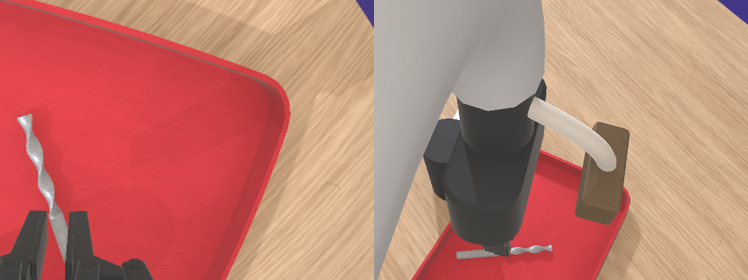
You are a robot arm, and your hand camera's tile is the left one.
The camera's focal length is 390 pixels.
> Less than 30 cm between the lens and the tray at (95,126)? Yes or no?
yes
